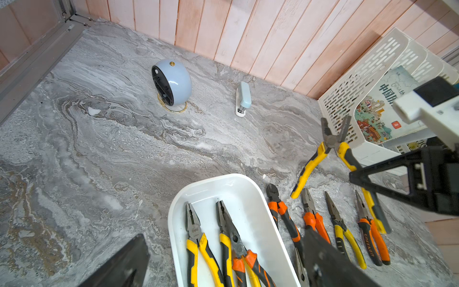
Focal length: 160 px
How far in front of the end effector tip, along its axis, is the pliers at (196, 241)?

approximately 0.100 metres

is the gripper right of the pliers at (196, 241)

yes

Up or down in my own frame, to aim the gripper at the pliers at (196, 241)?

down

